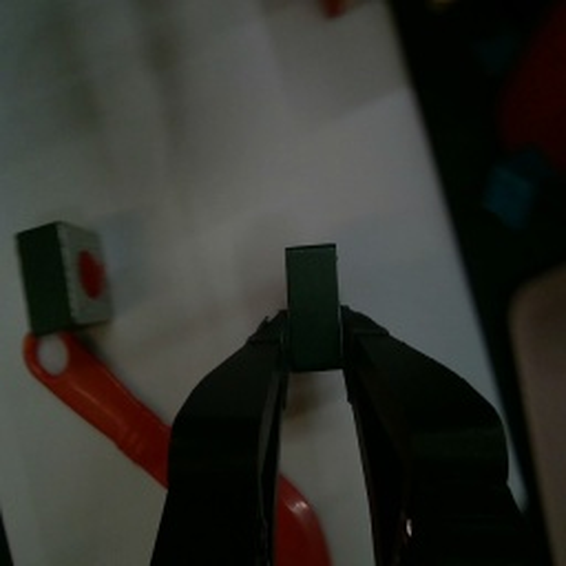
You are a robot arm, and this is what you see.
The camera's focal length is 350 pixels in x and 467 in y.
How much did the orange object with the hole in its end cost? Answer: I can't tell what it cost from the photo.
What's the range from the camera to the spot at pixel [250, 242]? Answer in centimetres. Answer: 19.0
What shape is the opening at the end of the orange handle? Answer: A rounded hole
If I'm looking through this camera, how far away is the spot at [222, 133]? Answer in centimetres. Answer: 19.3
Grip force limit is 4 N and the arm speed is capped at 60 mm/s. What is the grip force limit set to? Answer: The grip force limit is set to 4 N.
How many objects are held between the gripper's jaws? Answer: There is one object held between the jaws.
